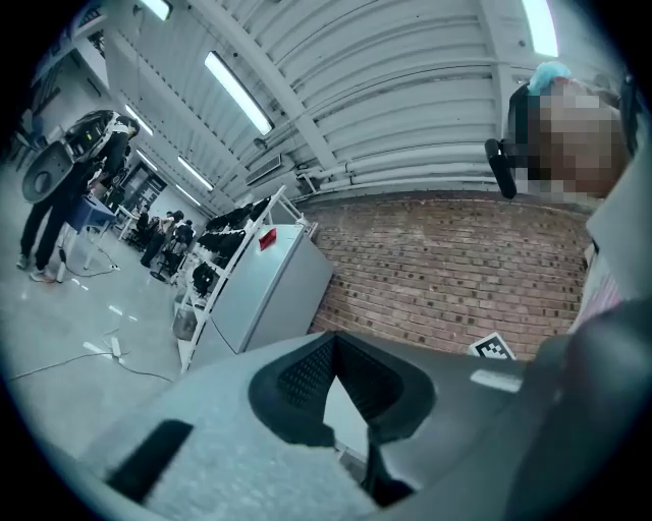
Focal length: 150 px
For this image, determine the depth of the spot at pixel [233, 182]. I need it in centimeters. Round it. 321 cm.
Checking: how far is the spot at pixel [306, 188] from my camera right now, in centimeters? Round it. 219 cm.
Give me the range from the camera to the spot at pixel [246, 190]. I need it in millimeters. 3348 mm.
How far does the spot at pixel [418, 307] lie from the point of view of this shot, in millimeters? 921 mm.
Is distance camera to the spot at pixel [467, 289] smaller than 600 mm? No.
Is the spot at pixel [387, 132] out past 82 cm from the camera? Yes.
